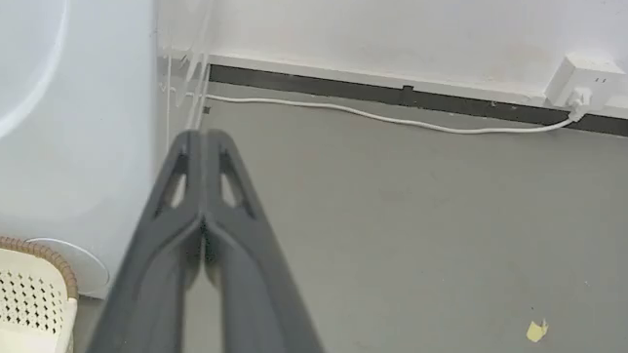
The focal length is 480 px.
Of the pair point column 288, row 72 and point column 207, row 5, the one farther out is point column 288, row 72.
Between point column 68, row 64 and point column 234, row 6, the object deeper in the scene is point column 234, row 6.
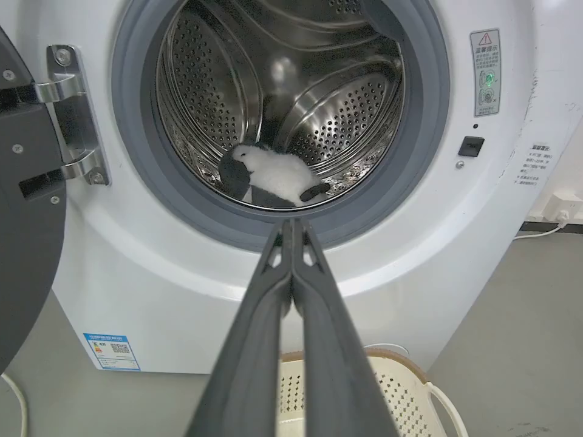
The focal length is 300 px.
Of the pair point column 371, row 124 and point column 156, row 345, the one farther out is point column 371, row 124.
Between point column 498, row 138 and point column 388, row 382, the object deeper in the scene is point column 388, row 382.
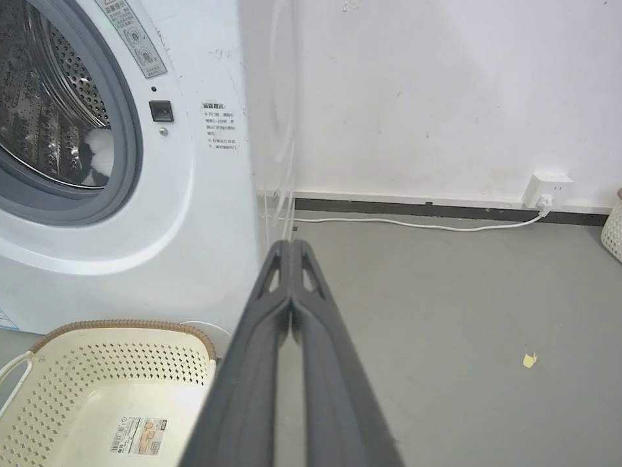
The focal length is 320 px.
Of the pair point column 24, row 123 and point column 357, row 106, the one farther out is point column 357, row 106.
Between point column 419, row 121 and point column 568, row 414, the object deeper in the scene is point column 419, row 121.
